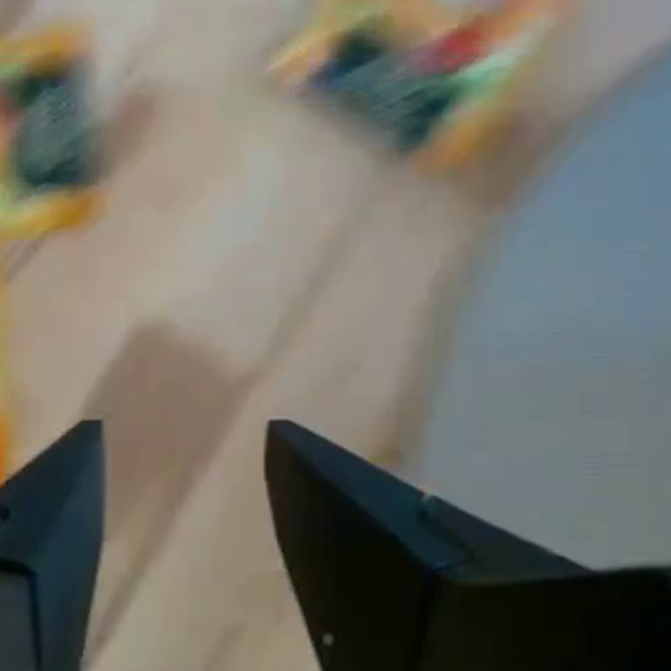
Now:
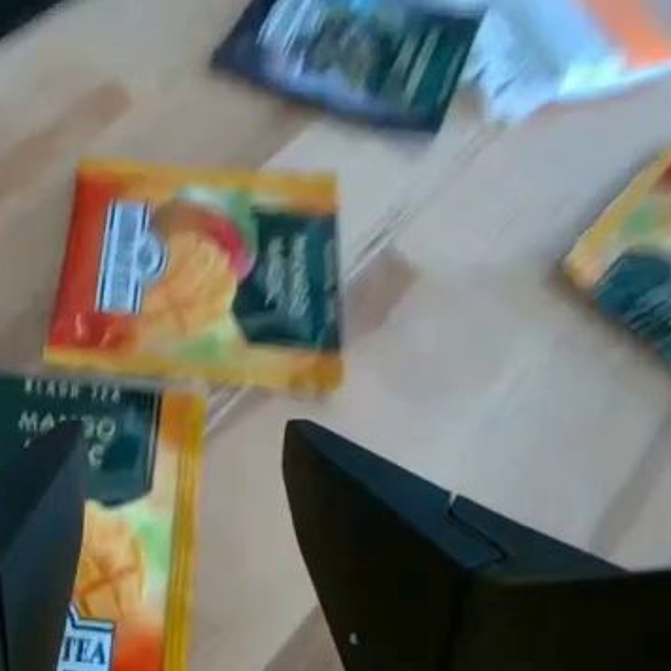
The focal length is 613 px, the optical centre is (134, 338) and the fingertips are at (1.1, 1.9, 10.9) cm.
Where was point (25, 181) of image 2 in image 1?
out of view
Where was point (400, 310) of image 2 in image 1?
[143, 138]
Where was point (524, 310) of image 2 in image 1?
[249, 114]
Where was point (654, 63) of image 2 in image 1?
out of view
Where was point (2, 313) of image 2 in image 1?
out of view
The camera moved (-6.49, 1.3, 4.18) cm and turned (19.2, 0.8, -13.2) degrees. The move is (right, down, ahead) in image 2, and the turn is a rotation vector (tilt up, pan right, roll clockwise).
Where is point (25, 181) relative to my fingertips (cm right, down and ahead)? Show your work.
Match in image 1: out of view, so can't triangulate
Depth ~ 18.0 cm
Right of the camera = (x - centre x) * depth / focal length = (25 - 134) * 18.0 / 613 = -3.2 cm
Down from the camera = (y - centre y) * depth / focal length = (181 - 338) * 18.0 / 613 = -4.6 cm
From the fingertips = (right, down, depth) - fingertips = (-3.2, -4.6, 18.0) - (1.1, 1.9, 10.9) = (-4.3, -6.5, 7.1) cm
Would the fingertips close on that exact spot? no
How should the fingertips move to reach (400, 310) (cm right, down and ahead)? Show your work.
Match in image 1: (143, 138)
Lens distortion: small
Corrected for the turn = (143, 138) rotated by (-19.2, -0.8, 13.2) degrees = (154, 354)
Shift in x = 154 - 400 = -246 px
Pixels from centre = 154 - 134 = 20 px
Depth = (focal length * move right - pixels from centre * move ahead) / shift = (613 * (-6.49) - 20 * 4.18) / (-246) = (-3978.37 - 83.6) / (-246) = -4061.97 / (-246) = 16.5 cm
Right of the camera = (x - centre x) * depth / focal length = (400 - 134) * 16.5 / 613 = 7.2 cm
Down from the camera = (y - centre y) * depth / focal length = (310 - 338) * 16.5 / 613 = -0.8 cm
From the fingertips = (right, down, depth) - fingertips = (7.2, -0.8, 16.5) - (1.1, 1.9, 10.9) = (6.1, -2.7, 5.6) cm
Would the fingertips close on that exact spot? no
